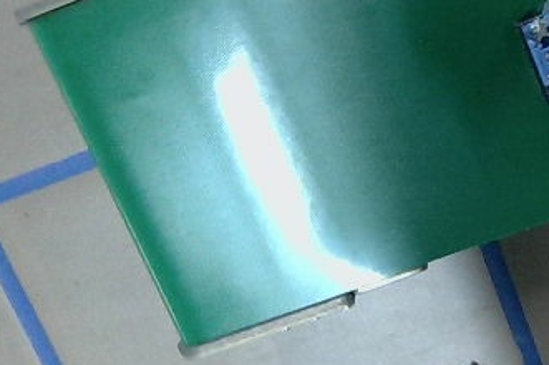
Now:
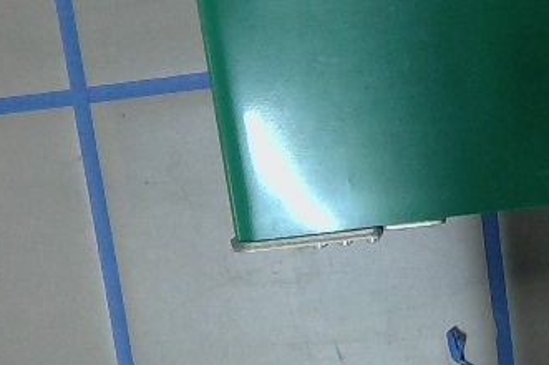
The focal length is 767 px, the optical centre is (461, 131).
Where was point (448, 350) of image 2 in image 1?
out of view
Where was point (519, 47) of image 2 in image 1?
[463, 38]
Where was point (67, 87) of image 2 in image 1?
out of view
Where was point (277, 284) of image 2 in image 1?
[258, 361]
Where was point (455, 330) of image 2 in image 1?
out of view
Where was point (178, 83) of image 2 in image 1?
[78, 162]
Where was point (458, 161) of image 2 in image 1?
[421, 195]
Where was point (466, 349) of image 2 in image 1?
out of view
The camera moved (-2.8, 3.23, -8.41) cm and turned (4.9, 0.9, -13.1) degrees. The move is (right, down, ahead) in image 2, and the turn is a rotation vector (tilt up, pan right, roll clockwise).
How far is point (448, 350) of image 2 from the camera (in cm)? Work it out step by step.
Match in image 1: out of view, so can't triangulate
Estimated depth ≈ 48.3 cm
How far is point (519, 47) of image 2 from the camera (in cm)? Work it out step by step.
Match in image 1: (463, 38)
Lens distortion: small
With the camera's turn undone = (463, 38) rotated by (-4.9, -0.9, 13.1) degrees = (465, 105)
Disparity in y = 105 − 47 = 58 px
Pixels from centre = 105 − 131 = -26 px
Depth = (focal length × move down − pixels from centre × move ahead) / disparity = (767 × 3.23 − (-26) × (-8.41)) / 58 = (2477.41 − 218.66) / 58 = 2258.75 / 58 = 38.9 cm
